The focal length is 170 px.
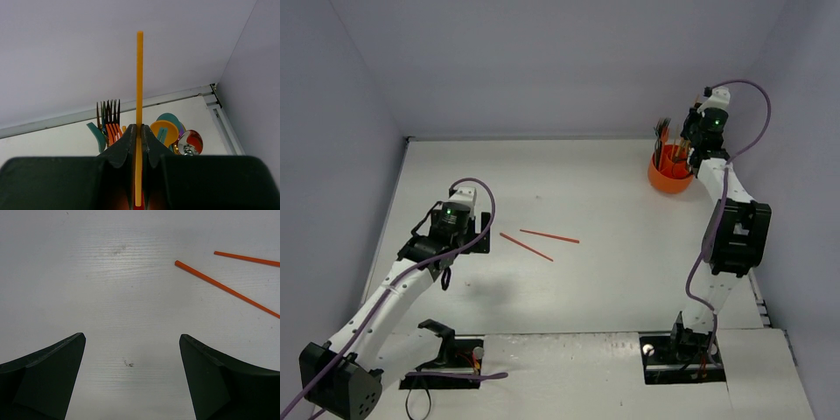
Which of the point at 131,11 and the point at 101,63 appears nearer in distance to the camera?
the point at 131,11

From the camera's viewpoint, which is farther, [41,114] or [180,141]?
[41,114]

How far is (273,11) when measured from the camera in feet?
0.804

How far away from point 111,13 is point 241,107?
315mm

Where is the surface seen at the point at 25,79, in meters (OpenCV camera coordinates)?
(-0.212, -0.047, 0.321)

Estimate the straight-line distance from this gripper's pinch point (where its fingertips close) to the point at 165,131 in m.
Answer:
0.085

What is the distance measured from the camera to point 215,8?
0.268 m

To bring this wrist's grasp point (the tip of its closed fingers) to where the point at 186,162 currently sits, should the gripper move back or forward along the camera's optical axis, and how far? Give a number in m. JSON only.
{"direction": "back", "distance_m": 0.116}

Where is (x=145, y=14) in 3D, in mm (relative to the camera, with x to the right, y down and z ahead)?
(11, -135, 256)

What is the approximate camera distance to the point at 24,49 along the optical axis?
0.882ft

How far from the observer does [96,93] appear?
397 millimetres

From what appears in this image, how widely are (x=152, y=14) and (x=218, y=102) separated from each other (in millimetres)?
278

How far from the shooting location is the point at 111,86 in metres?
0.384

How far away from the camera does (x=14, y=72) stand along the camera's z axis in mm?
304

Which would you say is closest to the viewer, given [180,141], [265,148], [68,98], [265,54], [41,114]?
[180,141]

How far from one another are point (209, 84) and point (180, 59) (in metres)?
0.143

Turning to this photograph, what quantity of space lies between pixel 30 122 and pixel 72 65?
0.235 metres

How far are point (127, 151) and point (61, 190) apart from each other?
0.059 metres

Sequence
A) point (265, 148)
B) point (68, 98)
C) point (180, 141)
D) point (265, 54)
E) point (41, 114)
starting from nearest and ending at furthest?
point (180, 141)
point (265, 54)
point (265, 148)
point (68, 98)
point (41, 114)

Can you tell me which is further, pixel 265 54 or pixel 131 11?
pixel 265 54

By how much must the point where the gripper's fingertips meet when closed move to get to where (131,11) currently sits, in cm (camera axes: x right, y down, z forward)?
(-1.1, -15.5, 10.0)

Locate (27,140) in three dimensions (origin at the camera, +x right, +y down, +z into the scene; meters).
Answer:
(-0.269, 0.088, 0.413)

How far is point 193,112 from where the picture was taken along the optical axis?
0.403 m

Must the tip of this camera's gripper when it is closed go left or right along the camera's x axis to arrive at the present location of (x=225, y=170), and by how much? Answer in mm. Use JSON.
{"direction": "right", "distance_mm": 16}

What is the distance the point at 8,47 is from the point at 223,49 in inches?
15.09

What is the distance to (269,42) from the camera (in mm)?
261

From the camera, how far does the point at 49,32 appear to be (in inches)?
9.98
